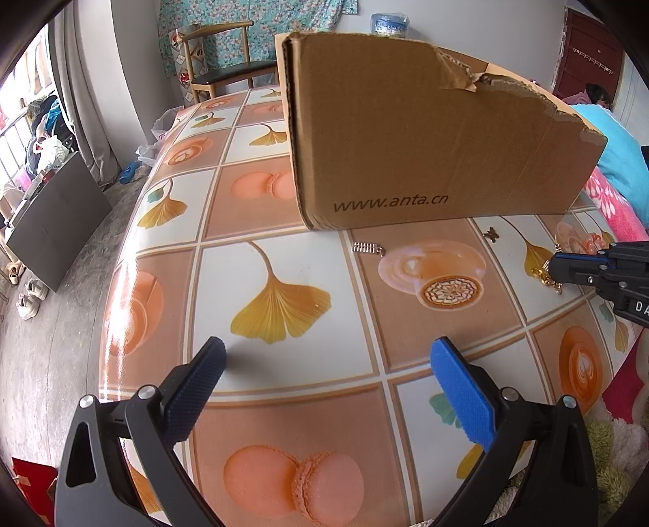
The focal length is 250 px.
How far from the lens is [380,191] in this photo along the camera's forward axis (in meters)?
0.140

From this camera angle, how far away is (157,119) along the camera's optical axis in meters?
1.124

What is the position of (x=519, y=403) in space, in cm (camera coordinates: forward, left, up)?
(5.6, -6.5, -4.4)

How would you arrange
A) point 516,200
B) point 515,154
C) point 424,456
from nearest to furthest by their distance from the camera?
point 424,456 < point 515,154 < point 516,200

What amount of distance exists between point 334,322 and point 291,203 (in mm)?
98

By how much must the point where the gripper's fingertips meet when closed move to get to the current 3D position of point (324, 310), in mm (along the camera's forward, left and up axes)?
(2, 0, 15)

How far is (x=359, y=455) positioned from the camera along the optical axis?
0.090 metres

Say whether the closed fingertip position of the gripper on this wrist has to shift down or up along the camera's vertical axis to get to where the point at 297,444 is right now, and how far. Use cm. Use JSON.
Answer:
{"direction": "down", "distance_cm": 4.3}

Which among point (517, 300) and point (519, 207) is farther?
point (519, 207)

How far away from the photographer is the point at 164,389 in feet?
0.220

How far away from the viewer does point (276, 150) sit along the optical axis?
228 mm

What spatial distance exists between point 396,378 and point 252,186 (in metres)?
0.178

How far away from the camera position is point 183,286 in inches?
5.48

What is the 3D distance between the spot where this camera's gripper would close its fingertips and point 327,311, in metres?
0.014

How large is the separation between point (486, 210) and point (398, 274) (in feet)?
0.346

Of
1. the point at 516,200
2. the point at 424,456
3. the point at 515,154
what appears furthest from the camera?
the point at 516,200

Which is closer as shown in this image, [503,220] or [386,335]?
[386,335]

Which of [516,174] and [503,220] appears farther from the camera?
[503,220]

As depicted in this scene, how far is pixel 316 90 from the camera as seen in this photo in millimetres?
84

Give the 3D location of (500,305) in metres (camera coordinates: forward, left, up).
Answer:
(0.131, -0.114, -0.021)

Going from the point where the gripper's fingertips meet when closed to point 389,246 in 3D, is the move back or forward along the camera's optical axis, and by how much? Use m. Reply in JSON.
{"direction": "forward", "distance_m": 0.026}

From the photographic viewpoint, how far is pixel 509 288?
0.138m

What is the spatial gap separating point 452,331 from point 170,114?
180.2 cm

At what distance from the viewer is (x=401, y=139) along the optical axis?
11.0 cm

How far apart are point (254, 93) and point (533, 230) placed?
49.1 centimetres

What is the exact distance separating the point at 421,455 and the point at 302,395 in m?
0.066

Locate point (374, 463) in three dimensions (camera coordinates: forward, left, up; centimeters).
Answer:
(8.7, -2.3, -8.6)
